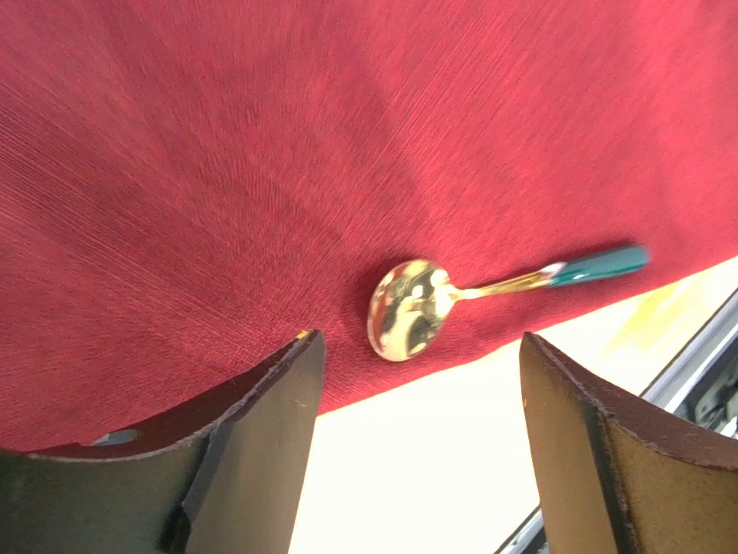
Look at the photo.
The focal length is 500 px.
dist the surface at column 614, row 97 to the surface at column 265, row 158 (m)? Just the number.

0.18

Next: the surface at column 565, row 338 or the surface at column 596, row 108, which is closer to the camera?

surface at column 596, row 108

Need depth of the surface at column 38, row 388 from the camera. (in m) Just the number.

0.15

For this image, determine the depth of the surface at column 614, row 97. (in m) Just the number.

0.24

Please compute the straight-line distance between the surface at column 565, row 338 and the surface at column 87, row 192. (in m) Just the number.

0.23

